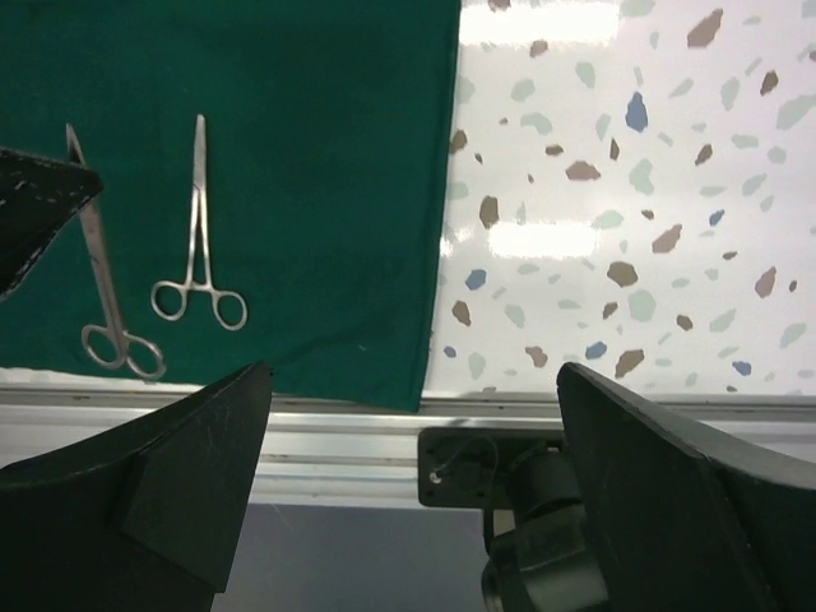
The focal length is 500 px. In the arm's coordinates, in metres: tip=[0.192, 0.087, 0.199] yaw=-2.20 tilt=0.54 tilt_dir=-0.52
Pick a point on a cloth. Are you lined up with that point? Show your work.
Cloth: pixel (324, 96)
Going straight down, the gripper lands at: (434, 246)
Error right in the image: about -0.067 m
Error up in the image: about 0.090 m
Image right, in the arm's axes = (cos(yaw), sin(yaw)) = (cos(-2.20), sin(-2.20)) = (-0.589, -0.808)
Image up, in the arm's axes = (-sin(yaw), cos(yaw)) = (0.808, -0.589)
Move = error right * image right + error up * image up = -0.067 * (-0.589, -0.808) + 0.090 * (0.808, -0.589) = (0.112, 0.001) m
New position = tip + move = (0.192, 0.087) + (0.112, 0.001) = (0.304, 0.088) m
Length of the move = sqrt(0.112^2 + 0.001^2) = 0.112 m
Lined up (within 0.02 m)? 0.112 >= 0.02, so no
